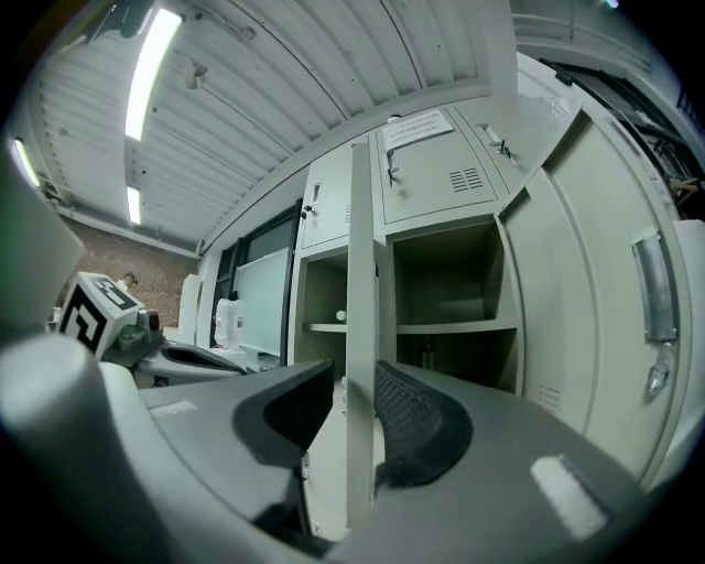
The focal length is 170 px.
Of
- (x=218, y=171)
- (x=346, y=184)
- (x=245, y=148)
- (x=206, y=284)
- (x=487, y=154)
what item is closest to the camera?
(x=487, y=154)

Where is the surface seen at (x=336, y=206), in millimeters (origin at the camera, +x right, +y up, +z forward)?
(-59, 225, 487)

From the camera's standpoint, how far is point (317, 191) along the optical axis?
0.560 metres

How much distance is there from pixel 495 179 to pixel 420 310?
52.9 cm

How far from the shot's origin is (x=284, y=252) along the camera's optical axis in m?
1.914

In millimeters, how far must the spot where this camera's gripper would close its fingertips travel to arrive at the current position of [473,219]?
357

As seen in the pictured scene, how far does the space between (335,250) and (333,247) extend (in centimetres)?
1.3

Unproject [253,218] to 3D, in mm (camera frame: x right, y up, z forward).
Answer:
(-1557, 930, 2226)

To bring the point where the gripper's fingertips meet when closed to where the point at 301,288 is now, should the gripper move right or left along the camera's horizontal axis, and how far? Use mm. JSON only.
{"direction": "left", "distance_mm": 164}

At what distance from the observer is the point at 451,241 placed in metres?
0.416

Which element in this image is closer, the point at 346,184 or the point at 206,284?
the point at 346,184

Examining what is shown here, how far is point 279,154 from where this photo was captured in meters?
1.494

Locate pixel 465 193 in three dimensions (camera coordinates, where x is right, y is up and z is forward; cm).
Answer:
(23.8, 18.7, 29.9)

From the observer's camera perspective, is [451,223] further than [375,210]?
No

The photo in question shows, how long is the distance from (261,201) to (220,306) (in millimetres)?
1421

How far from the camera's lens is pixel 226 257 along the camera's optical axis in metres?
3.063

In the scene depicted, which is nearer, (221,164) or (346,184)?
(346,184)

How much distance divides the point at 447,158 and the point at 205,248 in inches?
183.23

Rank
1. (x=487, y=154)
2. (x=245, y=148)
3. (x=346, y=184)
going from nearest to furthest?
(x=487, y=154) → (x=346, y=184) → (x=245, y=148)

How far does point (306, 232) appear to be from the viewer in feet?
1.749

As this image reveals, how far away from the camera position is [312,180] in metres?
0.600

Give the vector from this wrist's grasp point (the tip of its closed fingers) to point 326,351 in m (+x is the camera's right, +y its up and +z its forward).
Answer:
(-0.100, -0.214, 0.470)

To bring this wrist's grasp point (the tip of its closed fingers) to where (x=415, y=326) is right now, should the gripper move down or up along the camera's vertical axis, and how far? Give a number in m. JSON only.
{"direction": "down", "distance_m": 0.053}

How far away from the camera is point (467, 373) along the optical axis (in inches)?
20.28

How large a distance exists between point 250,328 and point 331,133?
8.224 ft

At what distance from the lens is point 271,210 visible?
2.082m

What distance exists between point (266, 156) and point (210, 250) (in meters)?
2.702
